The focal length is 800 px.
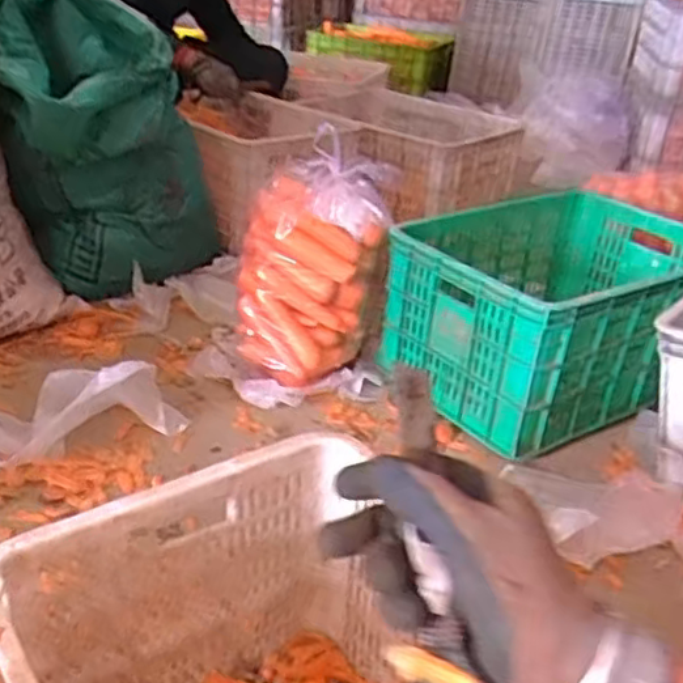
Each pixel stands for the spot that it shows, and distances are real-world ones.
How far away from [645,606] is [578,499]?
18.6cm

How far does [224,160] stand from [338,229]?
1.737 ft

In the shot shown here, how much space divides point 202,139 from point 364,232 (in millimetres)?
563

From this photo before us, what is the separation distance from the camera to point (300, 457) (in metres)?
0.76

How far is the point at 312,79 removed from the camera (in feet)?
7.84

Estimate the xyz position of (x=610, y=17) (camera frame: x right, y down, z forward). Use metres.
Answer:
(0.827, -1.005, 2.585)

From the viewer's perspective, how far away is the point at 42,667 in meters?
0.69

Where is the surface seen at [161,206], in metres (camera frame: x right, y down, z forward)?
(-0.351, -0.262, 1.539)

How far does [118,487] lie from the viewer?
3.580 feet

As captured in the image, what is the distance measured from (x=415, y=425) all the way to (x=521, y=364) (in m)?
0.75

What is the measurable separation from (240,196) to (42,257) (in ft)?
1.47

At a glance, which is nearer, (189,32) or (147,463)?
(147,463)

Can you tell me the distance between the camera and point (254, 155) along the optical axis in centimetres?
169.5

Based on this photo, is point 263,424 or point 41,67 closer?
point 263,424

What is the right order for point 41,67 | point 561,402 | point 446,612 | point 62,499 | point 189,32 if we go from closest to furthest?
point 446,612 → point 62,499 → point 561,402 → point 41,67 → point 189,32

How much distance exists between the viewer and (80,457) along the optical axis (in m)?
1.13

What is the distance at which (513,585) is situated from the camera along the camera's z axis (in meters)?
0.34

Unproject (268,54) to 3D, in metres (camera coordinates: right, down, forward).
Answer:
(-0.222, -0.855, 2.399)

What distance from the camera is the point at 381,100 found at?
91.03 inches

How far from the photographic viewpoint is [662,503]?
3.569 ft

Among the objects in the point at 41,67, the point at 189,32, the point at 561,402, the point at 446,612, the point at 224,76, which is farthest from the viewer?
the point at 189,32

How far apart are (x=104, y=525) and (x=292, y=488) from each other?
19.3cm

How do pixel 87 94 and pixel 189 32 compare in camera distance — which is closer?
pixel 87 94
